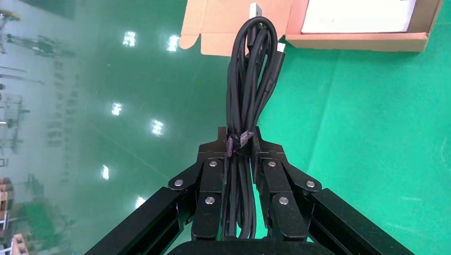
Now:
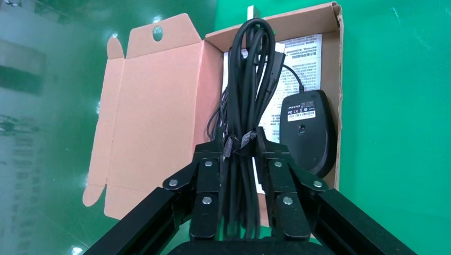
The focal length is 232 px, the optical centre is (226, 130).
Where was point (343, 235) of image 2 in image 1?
on the gripper
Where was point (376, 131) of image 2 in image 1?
out of view
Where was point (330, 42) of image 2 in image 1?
out of view
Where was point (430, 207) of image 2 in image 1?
out of view
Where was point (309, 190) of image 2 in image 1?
on the gripper
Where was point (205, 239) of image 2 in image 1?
on the gripper
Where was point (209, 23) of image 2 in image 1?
out of view
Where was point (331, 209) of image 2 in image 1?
on the gripper
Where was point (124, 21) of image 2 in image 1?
out of view
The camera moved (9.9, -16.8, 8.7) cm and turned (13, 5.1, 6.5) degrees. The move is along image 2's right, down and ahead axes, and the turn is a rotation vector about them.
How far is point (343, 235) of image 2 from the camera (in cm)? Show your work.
Same point in image 1: it moves with the camera, so can't triangulate
Estimated depth ≈ 9.0 cm
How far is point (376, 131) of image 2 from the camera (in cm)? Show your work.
Same point in image 1: out of view, so can't triangulate
Estimated depth ≈ 23.2 cm
